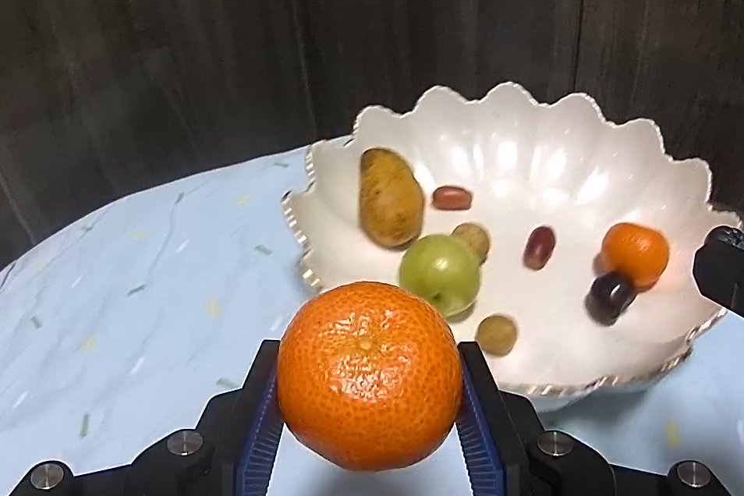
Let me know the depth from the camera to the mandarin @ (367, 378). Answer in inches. Roughly 3.6 in from the viewpoint.
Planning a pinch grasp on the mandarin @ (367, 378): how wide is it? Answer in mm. I'd say 40 mm.
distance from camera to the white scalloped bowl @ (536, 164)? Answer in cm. Close to 37.0 cm.
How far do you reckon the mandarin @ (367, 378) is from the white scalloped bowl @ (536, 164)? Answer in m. I get 0.321 m.
